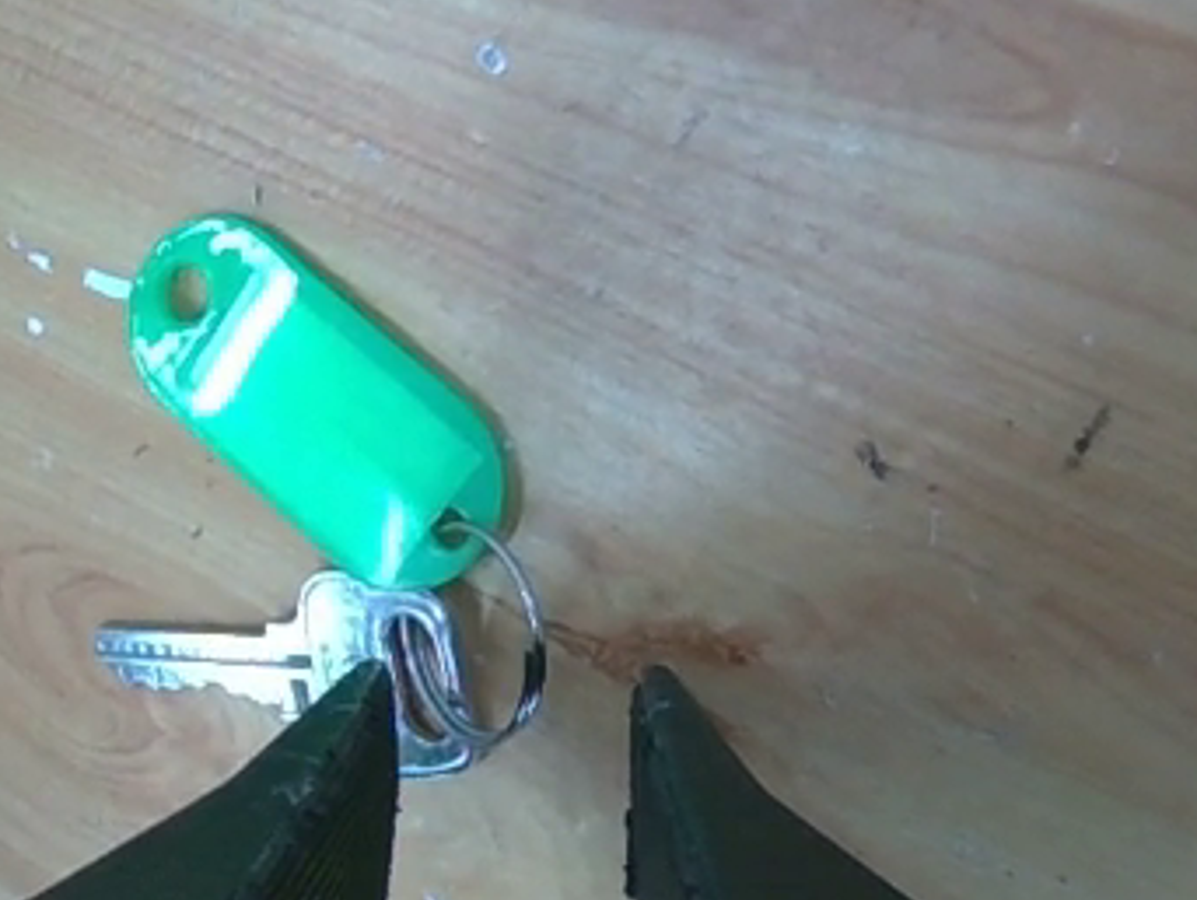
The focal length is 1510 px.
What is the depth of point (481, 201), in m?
0.147
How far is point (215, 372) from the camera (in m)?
0.158
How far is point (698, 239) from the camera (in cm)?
13.9
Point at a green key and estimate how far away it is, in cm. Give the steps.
Location: (309, 400)
Opposite edges: (149, 259), (478, 548)
Span in pixels = √((478 - 149)² + (548 - 259)²) = 438 px
Real span ≈ 4.8 cm
Distance from the camera = focal length × real span / span in pixels = 1510 × 4.8 / 438 = 16.5 cm
